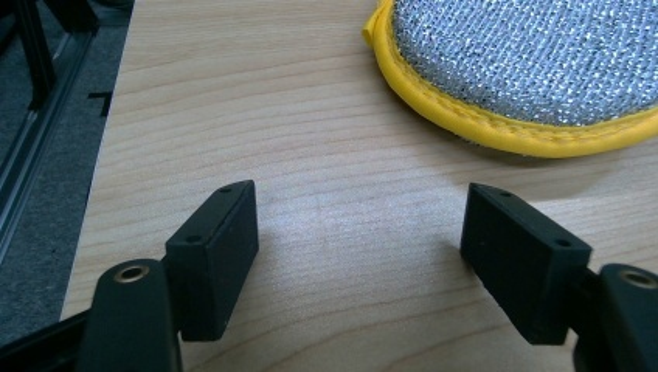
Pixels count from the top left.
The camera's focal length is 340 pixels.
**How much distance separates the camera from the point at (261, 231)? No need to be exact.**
11 cm.

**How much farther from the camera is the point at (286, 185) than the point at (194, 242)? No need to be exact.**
6 cm.

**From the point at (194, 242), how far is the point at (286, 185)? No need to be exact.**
6 cm.

